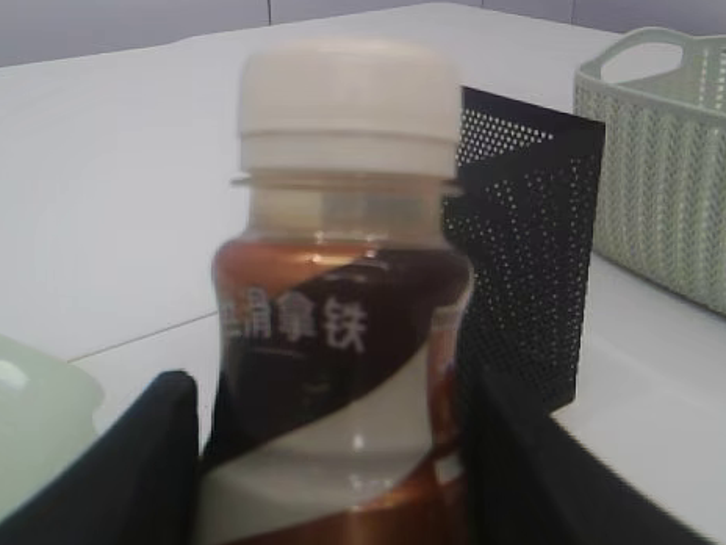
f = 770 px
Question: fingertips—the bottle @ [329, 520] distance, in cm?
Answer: Approximately 2.6 centimetres

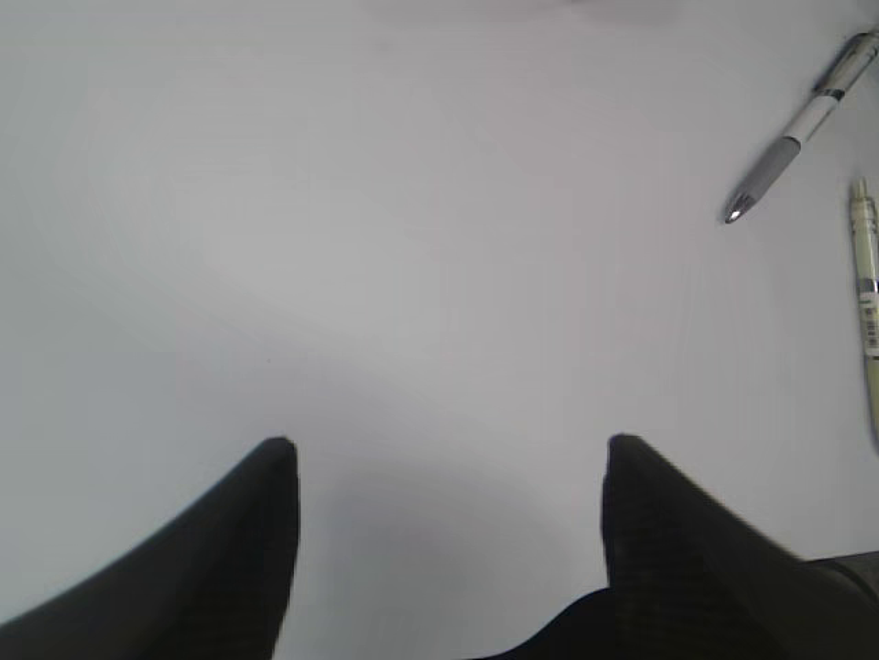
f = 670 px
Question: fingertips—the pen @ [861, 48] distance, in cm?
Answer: Approximately 35.3 centimetres

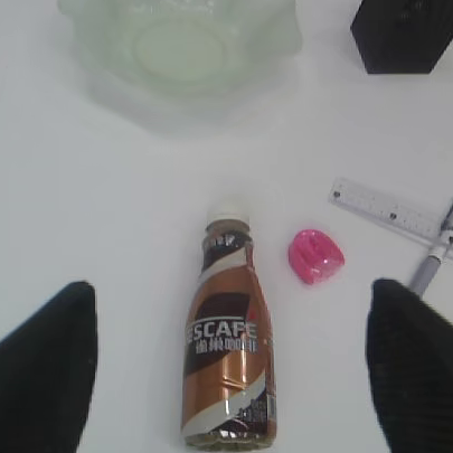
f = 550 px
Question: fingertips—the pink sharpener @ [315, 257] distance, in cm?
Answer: Approximately 31.1 centimetres

